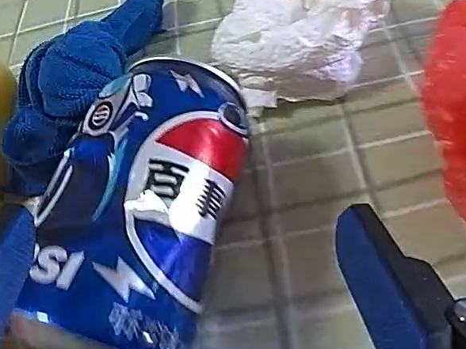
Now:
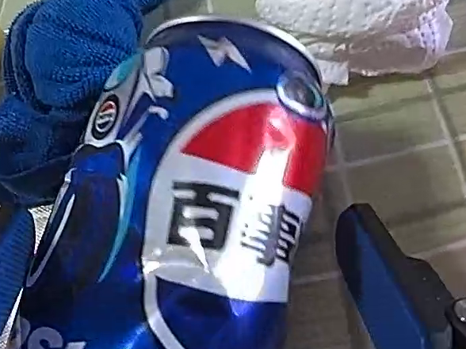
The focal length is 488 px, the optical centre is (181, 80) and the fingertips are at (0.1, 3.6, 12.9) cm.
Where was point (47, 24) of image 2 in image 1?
[56, 57]
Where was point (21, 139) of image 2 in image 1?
[34, 137]
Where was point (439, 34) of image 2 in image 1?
[349, 70]
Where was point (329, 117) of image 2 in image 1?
[251, 133]
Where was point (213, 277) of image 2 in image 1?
[170, 217]
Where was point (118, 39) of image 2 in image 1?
[107, 70]
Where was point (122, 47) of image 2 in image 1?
[110, 75]
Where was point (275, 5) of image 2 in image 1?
[224, 48]
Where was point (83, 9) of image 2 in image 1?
[83, 47]
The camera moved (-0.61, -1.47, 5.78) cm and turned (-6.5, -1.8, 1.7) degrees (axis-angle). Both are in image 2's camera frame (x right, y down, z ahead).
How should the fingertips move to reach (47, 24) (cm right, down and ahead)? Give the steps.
In image 1: (56, 57)
Lens distortion: small
With the camera's turn undone = (56, 57) rotated by (6.5, 1.8, -1.7) degrees = (69, 5)
Parallax in x = 69 - 47 = 22 px
Pixels from centre = 69 - 181 = -112 px
Depth = (focal length * move right - pixels from centre * move ahead) / parallax = (488 * (-0.61) - (-112) * 5.78) / 22 = (-297.68 - (-647.36)) / 22 = 349.68 / 22 = 15.9 cm
Right of the camera ≈ -4.5 cm
Down from the camera ≈ -1.9 cm
Offset = (right, down, depth) - fingertips = (-4.5, -1.9, 15.9) - (0.1, 3.6, 12.9) = (-4.6, -5.5, 3.0) cm
Between the fingers? no
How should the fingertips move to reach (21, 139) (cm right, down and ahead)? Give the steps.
In image 1: (34, 137)
Lens distortion: small
With the camera's turn undone = (34, 137) rotated by (6.5, 1.8, -1.7) degrees = (52, 85)
Parallax in y = 85 - 139 = -54 px
Pixels from centre = 85 - 80 = 5 px
Depth = (focal length * move down - pixels from centre * move ahead) / parallax = (488 * (-1.47) - 5 * 5.78) / (-54) = (-717.36 - 28.9) / (-54) = -746.26 / (-54) = 13.8 cm
Right of the camera ≈ -4.7 cm
Down from the camera ≈ 1.7 cm
Offset = (right, down, depth) - fingertips = (-4.7, 1.7, 13.8) - (0.1, 3.6, 12.9) = (-4.8, -1.9, 0.9) cm
Between the fingers? maybe
